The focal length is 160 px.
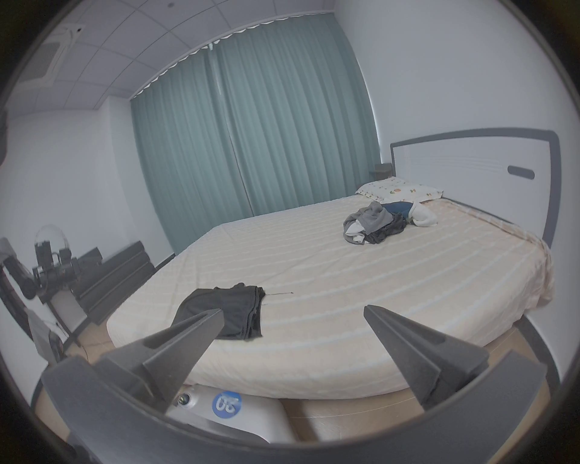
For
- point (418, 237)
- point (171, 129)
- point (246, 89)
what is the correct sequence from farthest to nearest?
point (171, 129) > point (246, 89) > point (418, 237)

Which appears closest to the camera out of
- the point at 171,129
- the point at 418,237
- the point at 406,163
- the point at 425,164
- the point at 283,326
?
the point at 283,326

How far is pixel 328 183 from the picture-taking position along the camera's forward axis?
1.789 m

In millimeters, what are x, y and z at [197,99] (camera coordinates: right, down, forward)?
(-1174, -1684, 1434)

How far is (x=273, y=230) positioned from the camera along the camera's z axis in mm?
1076

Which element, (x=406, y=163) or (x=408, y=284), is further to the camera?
(x=406, y=163)

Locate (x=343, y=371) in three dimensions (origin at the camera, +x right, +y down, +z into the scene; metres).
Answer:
(0.107, 0.279, 0.241)

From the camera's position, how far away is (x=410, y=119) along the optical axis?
89.7 cm

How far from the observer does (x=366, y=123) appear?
1.469 meters

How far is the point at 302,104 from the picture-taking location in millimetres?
1446

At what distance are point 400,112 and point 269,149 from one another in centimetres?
139.6

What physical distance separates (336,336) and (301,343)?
3.10 inches

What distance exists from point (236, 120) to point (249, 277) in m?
1.830

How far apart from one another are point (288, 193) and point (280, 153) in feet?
1.565

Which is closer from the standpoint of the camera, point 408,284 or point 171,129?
point 408,284

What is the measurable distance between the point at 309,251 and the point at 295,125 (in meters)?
1.549

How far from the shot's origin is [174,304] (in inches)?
20.00

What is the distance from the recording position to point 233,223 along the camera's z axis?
1.605m

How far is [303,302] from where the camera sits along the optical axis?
42.7 cm

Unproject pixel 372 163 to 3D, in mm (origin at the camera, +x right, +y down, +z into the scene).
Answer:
(991, -828, 1660)

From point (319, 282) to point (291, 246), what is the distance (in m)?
0.314

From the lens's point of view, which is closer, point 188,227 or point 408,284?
point 408,284

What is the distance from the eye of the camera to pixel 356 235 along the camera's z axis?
0.641 m
